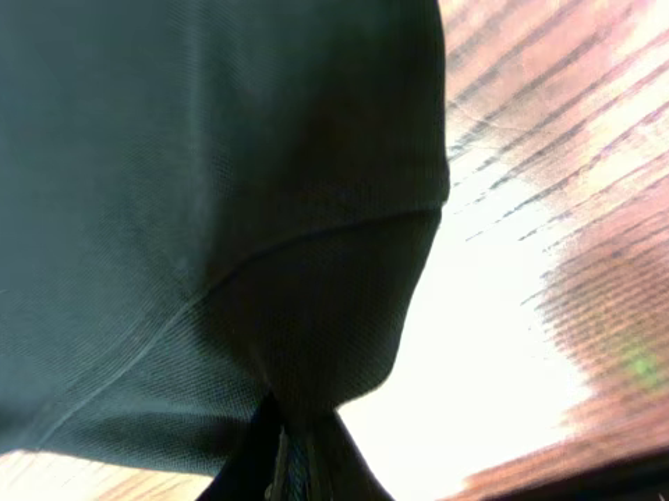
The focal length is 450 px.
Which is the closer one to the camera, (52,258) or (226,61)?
(226,61)

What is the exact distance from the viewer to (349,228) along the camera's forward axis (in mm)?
156

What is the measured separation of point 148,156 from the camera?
146mm

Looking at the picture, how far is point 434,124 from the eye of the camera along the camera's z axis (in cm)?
14.2

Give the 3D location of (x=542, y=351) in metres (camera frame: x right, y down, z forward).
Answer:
(0.080, 0.039, 0.182)

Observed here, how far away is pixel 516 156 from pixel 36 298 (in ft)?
0.62

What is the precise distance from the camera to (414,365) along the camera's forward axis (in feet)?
0.62

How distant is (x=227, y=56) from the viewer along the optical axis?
0.13 meters

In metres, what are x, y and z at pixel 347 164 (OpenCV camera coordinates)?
(0.004, -0.028, 0.148)

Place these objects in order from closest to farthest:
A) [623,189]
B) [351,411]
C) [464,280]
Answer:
[623,189]
[464,280]
[351,411]

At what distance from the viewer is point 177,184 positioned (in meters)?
0.15

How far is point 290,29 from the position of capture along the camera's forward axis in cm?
12.7

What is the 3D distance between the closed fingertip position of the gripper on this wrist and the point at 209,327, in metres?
0.09

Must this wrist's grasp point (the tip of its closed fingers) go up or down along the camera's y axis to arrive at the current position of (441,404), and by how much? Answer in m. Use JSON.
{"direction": "down", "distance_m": 0.032}

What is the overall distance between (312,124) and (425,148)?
0.120 ft

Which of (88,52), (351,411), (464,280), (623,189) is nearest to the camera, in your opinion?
(88,52)

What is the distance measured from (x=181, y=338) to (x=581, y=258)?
5.97 inches

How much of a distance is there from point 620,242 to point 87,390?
0.22 metres

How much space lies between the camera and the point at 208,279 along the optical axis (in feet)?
0.56

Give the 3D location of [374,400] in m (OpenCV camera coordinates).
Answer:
(0.017, 0.066, 0.202)

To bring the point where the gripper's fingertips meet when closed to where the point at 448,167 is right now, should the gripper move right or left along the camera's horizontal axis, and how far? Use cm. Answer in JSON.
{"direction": "right", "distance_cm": 4.5}

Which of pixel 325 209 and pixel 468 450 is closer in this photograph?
pixel 325 209

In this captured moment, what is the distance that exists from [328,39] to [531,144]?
6.9 cm

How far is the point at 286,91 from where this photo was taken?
5.37 inches

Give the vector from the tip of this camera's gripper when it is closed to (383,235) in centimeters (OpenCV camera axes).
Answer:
(2.5, -3.9, 6.2)

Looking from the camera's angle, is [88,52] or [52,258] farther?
[52,258]

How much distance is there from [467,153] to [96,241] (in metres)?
0.14
